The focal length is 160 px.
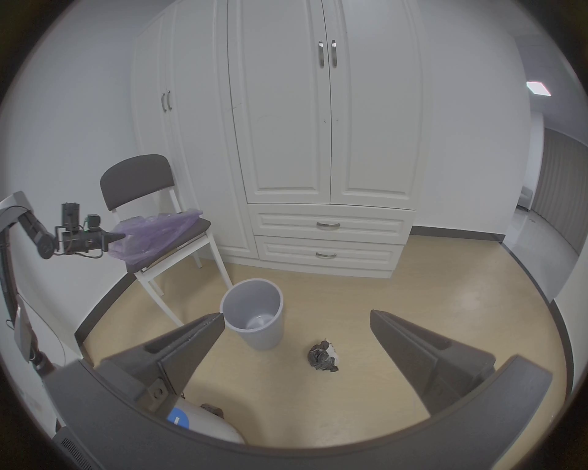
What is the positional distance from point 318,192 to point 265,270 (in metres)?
0.60

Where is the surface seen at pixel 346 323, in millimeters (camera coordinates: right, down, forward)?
(242, 405, 652)

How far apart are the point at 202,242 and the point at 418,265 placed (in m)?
1.30

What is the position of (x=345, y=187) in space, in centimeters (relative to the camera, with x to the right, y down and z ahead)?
(21.9, -20.1, 62.8)

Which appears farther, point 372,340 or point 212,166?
point 212,166

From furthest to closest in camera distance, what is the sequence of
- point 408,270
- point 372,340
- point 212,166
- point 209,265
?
point 209,265
point 408,270
point 212,166
point 372,340

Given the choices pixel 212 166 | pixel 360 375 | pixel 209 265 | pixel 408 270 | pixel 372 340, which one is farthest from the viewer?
pixel 209 265

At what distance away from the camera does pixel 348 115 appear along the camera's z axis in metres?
0.48

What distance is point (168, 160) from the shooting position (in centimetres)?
71.7

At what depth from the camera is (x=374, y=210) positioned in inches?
25.38

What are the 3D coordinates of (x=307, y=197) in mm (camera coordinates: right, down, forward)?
(63, -167, 689)

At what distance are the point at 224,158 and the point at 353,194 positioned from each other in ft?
1.98

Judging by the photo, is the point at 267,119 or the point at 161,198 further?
the point at 161,198

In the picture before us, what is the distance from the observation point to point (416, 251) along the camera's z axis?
1.03 m

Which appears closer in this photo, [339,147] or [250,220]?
[339,147]

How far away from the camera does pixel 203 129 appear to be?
1.956ft

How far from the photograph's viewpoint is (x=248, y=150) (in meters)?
0.62

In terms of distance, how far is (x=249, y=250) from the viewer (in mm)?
946

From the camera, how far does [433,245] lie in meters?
1.07

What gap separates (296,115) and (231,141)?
0.991 feet

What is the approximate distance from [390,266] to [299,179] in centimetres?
67.3

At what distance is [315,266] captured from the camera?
2.961ft

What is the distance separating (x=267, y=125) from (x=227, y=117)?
193 mm
